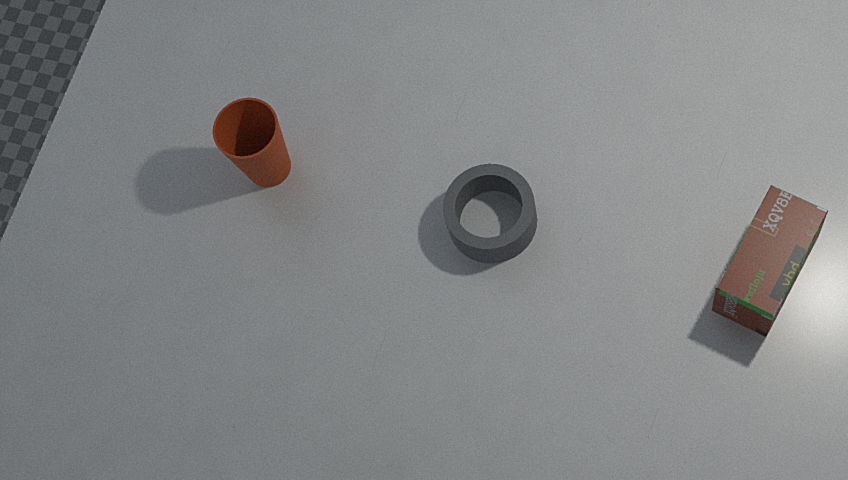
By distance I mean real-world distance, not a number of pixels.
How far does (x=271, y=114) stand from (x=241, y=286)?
0.671 feet

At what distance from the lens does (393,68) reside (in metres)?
1.632

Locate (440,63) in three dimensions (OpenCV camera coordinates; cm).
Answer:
(2.0, -21.5, 162.5)

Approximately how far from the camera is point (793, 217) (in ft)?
4.627

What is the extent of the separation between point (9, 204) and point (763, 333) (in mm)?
1700

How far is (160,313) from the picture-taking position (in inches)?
61.46

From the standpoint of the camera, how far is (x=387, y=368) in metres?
1.498

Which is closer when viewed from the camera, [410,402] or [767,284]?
[767,284]

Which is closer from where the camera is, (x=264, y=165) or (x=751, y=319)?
(x=751, y=319)

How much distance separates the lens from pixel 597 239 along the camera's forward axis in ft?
4.976

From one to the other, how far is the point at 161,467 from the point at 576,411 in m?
0.467

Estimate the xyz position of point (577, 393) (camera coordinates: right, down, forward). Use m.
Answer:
(0.168, 0.168, 1.457)

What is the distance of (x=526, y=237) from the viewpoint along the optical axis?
1.501 metres

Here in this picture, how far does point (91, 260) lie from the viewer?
1598 millimetres

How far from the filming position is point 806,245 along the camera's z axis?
1.398 metres

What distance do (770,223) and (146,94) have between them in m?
0.776

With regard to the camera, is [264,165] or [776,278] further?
[264,165]
